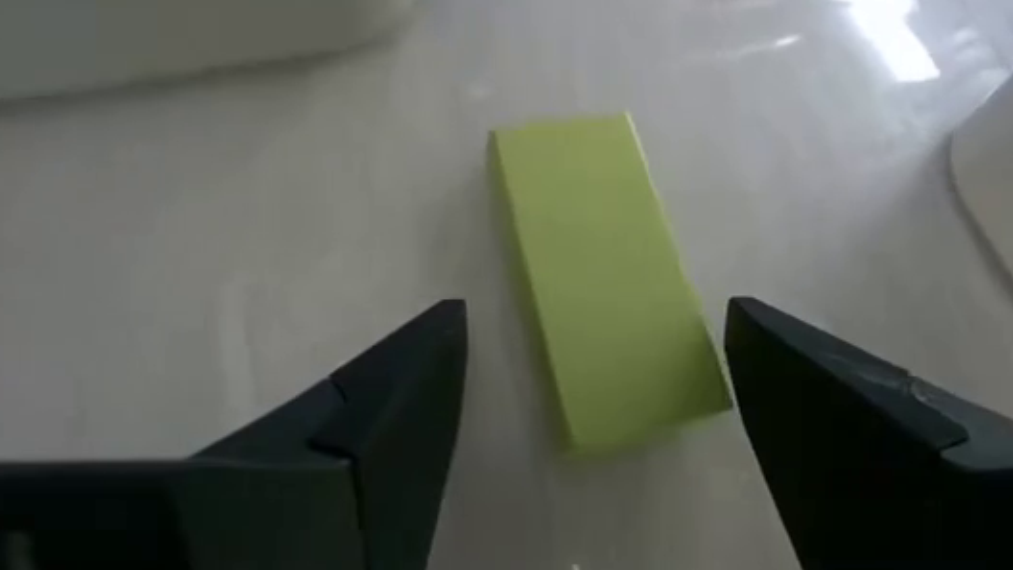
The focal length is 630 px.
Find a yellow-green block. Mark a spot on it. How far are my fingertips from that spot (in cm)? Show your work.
Where the fingertips would meet: pixel (612, 330), depth ≈ 10.9 cm
Yellow-green block: pixel (603, 277), depth ≈ 11.0 cm
Forward = object depth − fingertip depth = 11.0 − 10.9 = 0.1 cm
Right of the fingertips ≈ -0.1 cm
Down from the fingertips ≈ -0.9 cm
Distance = √(forward² + right² + down²) = √(0.1² + (-0.1)² + (-0.9)²) = 0.9 cm
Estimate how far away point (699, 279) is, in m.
0.134
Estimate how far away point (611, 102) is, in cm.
15.3
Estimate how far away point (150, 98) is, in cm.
13.4
